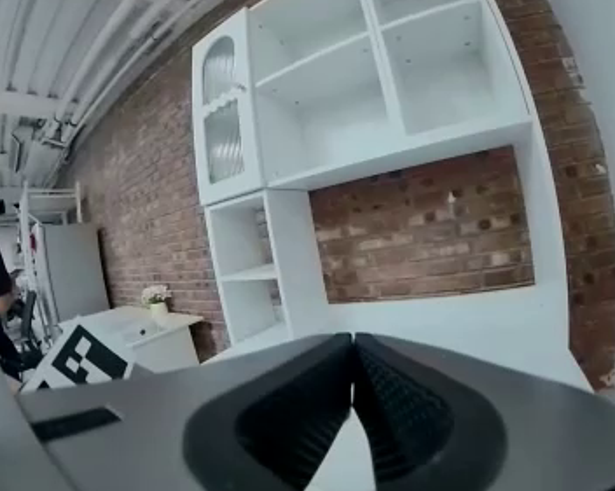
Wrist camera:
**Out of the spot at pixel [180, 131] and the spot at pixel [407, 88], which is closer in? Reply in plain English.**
Comparing the spot at pixel [180, 131] and the spot at pixel [407, 88], the smaller distance from the camera belongs to the spot at pixel [407, 88].

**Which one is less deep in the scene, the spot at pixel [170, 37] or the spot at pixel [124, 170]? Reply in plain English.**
In the depth comparison of the spot at pixel [170, 37] and the spot at pixel [124, 170], the closer one is the spot at pixel [170, 37].

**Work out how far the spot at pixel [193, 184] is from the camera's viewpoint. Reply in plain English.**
The spot at pixel [193, 184] lies at roughly 1.39 m from the camera.

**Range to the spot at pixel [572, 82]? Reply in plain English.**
The spot at pixel [572, 82] lies at roughly 0.45 m from the camera.

